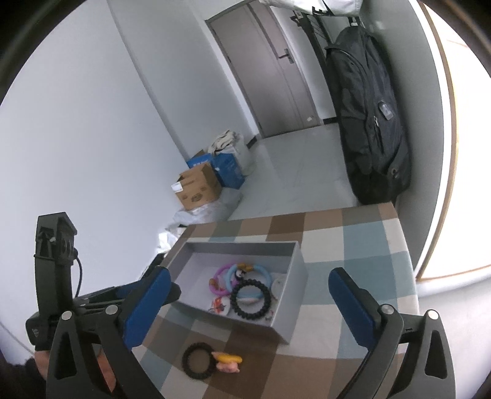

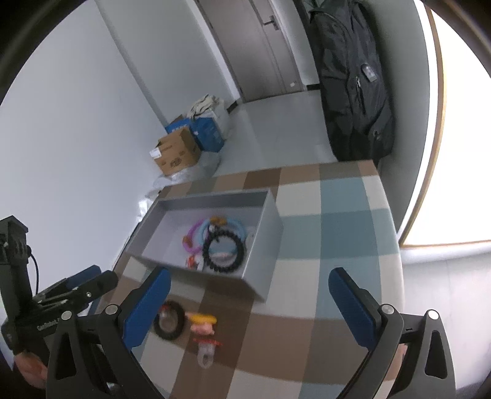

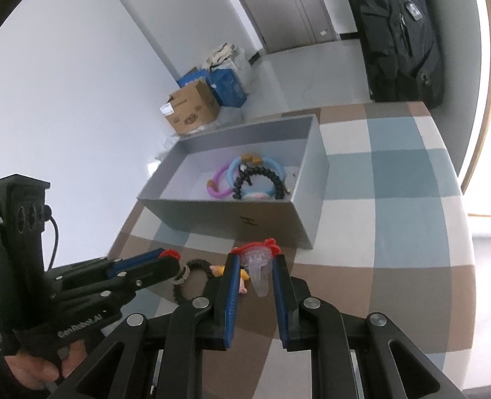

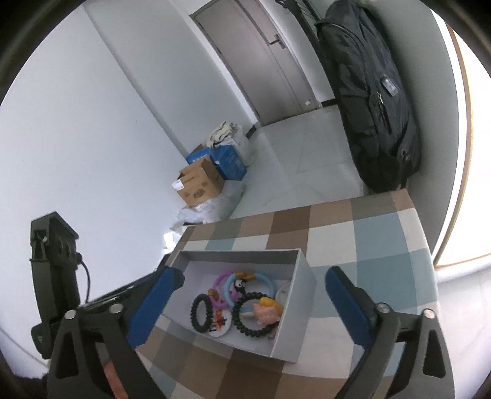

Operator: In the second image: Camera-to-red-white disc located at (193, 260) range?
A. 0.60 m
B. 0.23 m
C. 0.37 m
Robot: B.
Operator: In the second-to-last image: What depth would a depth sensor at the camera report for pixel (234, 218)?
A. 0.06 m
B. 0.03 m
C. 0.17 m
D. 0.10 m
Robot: C.
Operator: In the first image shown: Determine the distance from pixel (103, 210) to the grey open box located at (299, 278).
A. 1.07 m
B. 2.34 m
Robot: A.
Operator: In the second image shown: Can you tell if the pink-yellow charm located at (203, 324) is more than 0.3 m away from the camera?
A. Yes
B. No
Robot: B.
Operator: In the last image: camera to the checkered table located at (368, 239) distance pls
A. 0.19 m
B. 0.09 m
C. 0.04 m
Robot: A.
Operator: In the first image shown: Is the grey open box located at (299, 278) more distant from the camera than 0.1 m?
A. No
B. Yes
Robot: B.
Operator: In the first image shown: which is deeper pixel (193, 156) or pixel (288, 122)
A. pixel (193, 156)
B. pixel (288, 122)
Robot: B.
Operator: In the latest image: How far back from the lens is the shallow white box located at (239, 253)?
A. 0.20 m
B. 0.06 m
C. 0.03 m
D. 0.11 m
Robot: A.
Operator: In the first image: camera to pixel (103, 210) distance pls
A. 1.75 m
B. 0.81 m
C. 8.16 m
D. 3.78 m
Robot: B.
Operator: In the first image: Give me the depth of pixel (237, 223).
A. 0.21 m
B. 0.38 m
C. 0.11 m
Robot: B.
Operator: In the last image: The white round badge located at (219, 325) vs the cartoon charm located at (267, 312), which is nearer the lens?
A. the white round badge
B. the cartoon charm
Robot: B.
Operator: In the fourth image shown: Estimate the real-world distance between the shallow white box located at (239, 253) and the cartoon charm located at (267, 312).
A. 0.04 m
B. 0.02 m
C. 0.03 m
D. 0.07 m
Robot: D.
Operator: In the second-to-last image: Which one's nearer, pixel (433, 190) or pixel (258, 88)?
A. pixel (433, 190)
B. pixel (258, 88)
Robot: A.
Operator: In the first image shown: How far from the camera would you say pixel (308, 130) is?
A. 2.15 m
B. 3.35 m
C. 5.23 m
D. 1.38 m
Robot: A.
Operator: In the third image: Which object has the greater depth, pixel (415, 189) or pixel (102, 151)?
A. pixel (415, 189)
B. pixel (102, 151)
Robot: B.
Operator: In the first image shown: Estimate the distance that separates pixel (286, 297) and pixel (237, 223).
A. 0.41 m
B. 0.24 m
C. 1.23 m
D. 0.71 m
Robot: B.
